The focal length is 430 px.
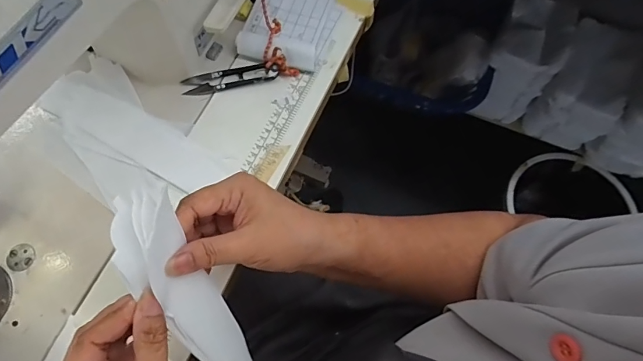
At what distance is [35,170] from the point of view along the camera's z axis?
15.34 inches

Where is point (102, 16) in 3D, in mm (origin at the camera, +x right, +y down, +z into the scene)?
(-152, -114, 279)

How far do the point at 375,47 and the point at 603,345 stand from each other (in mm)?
866

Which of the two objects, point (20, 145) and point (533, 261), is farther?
point (20, 145)

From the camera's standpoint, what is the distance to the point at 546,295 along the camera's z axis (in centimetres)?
26.6

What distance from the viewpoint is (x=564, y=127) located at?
0.929m

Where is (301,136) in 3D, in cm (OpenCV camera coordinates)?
(-2.2, -4.5, 43.0)

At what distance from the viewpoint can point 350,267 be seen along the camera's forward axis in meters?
0.338

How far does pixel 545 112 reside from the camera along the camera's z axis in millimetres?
919

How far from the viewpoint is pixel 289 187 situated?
0.589 meters

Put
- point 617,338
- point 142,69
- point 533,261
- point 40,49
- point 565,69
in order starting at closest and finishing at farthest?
point 617,338 < point 40,49 < point 533,261 < point 142,69 < point 565,69

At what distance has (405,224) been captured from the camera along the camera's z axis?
36.6 centimetres

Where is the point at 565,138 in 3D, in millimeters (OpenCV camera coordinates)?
(507, -90, 939)

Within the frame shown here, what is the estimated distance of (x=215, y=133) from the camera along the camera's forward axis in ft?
1.398

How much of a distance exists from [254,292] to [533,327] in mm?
351

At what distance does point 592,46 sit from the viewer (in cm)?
84.3

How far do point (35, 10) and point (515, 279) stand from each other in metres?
0.360

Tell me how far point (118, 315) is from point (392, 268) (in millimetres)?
206

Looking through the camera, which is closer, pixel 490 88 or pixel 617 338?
pixel 617 338

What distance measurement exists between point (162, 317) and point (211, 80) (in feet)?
0.858

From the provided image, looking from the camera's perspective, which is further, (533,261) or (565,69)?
(565,69)

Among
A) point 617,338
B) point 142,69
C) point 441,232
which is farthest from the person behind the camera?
point 142,69

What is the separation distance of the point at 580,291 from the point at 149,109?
1.276 feet
